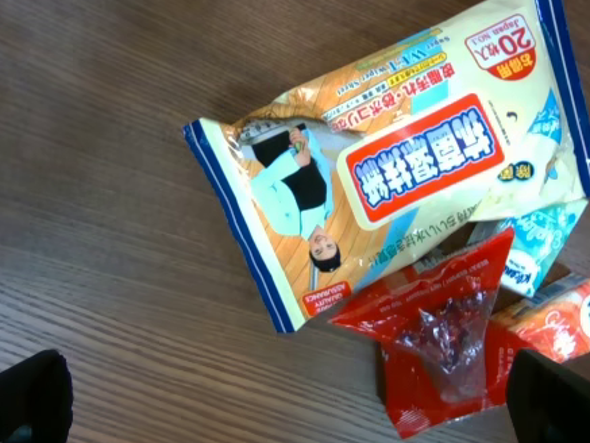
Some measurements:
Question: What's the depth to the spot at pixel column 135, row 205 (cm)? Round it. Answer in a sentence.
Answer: The estimated depth of the spot at pixel column 135, row 205 from the camera is 26 cm.

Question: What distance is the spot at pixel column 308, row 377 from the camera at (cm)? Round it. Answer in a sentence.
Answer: The z-distance from the camera to the spot at pixel column 308, row 377 is 31 cm.

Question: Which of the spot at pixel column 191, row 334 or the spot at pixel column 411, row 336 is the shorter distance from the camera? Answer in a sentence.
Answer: Comparing the spot at pixel column 191, row 334 with the spot at pixel column 411, row 336, the nearer to the camera is the spot at pixel column 411, row 336.

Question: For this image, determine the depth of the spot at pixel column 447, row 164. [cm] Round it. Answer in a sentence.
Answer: The distance from the camera to the spot at pixel column 447, row 164 is 25 cm.

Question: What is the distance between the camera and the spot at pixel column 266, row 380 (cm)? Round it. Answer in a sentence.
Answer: The spot at pixel column 266, row 380 lies at roughly 30 cm from the camera.

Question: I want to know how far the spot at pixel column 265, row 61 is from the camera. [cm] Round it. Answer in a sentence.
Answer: The camera is separated from the spot at pixel column 265, row 61 by 26 cm.

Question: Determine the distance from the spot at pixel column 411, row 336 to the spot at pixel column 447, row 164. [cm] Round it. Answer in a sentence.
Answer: The distance separating the spot at pixel column 411, row 336 and the spot at pixel column 447, row 164 is roughly 10 cm.

